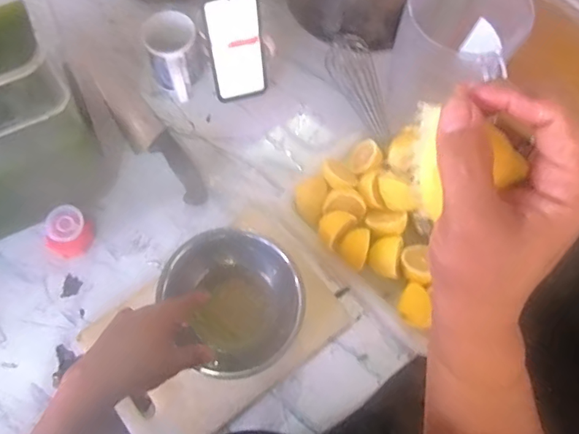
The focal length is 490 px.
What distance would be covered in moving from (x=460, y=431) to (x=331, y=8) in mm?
624

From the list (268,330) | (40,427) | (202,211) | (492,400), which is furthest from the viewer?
(202,211)

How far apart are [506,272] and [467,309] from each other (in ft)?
0.117

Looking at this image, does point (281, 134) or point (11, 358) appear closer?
point (11, 358)

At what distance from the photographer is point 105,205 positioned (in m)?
0.683

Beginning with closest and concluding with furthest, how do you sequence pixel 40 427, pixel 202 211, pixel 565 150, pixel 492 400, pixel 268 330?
1. pixel 565 150
2. pixel 492 400
3. pixel 40 427
4. pixel 268 330
5. pixel 202 211

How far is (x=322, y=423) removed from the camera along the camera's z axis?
2.018 ft

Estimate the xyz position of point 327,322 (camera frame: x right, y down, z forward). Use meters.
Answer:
(0.047, 0.135, 0.642)

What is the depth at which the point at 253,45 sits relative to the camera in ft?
2.291

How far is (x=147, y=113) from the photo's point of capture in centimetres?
74.4

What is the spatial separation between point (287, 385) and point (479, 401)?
1.214 ft

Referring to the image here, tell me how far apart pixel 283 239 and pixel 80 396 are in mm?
343

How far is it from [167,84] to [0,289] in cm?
38.1

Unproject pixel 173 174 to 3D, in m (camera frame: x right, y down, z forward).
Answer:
(-0.172, -0.063, 0.703)

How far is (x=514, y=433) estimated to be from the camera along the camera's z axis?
289 millimetres

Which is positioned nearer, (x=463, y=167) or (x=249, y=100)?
(x=463, y=167)

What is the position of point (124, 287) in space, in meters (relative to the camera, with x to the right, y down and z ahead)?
(-0.227, 0.098, 0.657)

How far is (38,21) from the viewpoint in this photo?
0.448m

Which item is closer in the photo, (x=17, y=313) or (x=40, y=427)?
(x=40, y=427)

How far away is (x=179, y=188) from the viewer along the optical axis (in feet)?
2.279

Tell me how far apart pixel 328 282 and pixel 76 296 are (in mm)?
342

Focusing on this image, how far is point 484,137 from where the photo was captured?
21.8cm

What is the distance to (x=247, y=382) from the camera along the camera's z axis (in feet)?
1.992
